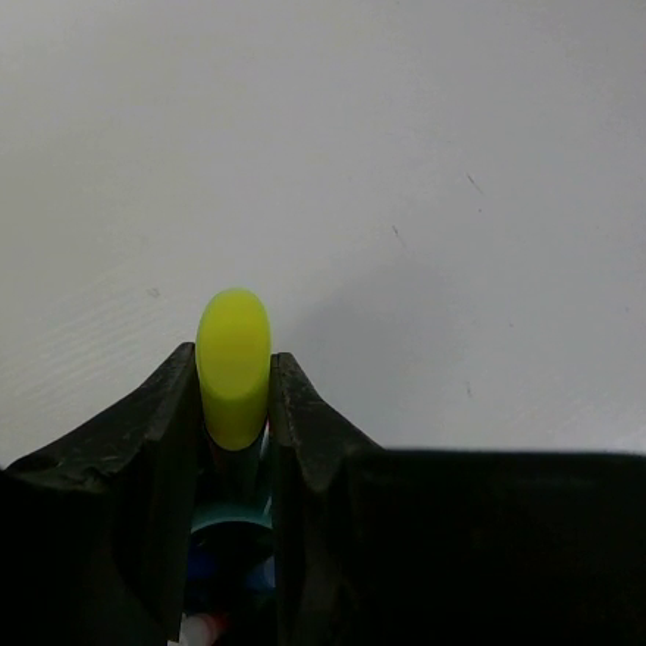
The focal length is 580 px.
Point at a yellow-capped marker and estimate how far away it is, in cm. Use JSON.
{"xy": [234, 336], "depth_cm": 11.9}
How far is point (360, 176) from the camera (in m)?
0.37
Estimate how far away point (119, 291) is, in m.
0.34
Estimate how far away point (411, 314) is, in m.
0.35
